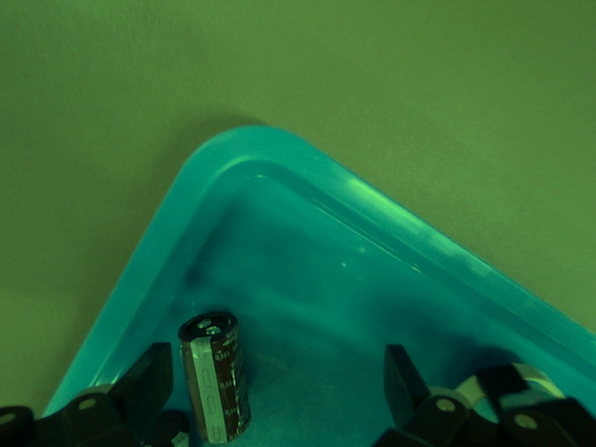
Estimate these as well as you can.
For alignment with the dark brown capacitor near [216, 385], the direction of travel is left.
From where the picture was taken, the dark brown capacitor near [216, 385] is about 17 centimetres away.
